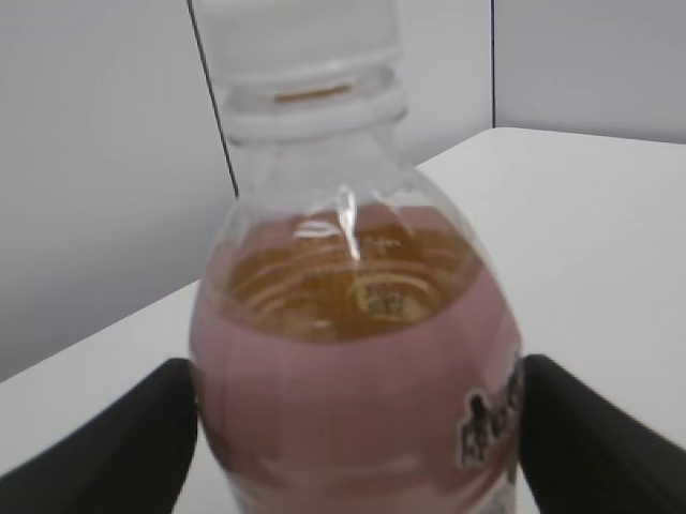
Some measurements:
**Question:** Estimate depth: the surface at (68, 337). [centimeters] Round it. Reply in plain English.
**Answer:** Seen from the camera, the surface at (68, 337) lies at a depth of 47 cm.

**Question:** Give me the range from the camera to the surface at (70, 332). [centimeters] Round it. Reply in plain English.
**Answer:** Looking through the camera, the surface at (70, 332) is about 47 cm away.

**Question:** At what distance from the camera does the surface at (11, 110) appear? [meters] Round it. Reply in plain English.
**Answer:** The surface at (11, 110) lies at roughly 0.40 m from the camera.

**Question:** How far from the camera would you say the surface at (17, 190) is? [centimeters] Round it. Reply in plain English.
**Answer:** Along the camera's viewing axis, the surface at (17, 190) is 42 cm out.

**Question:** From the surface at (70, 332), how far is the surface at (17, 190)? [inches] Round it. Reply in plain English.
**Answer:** The surface at (70, 332) and the surface at (17, 190) sit about 5 in from each other.

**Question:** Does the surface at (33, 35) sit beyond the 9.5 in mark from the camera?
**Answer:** Yep.

